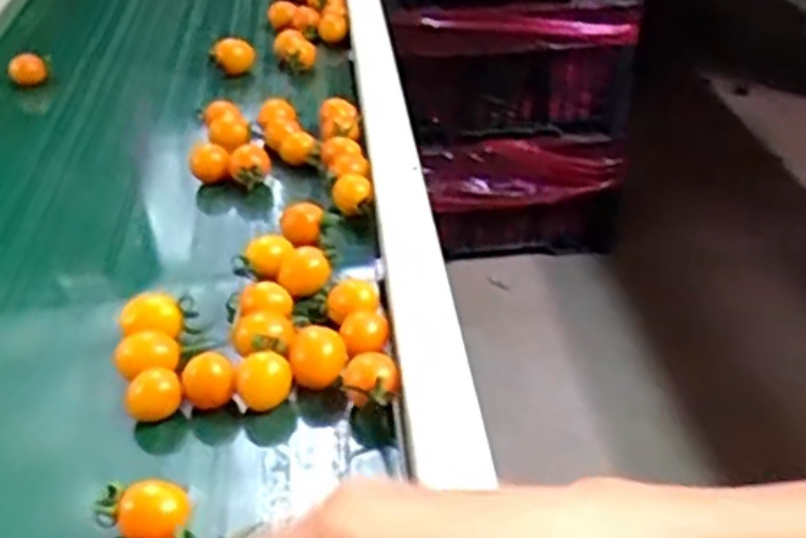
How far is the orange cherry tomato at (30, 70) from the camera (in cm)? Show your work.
Edges: (6, 70), (48, 70)
Actual span ≈ 3.9 cm
Span in the image = 48 - 6 = 42 px
Focal length ≈ 910 px
Depth = focal length · actual span / span in the image = 910 · 3.9 / 42 = 84.5 cm
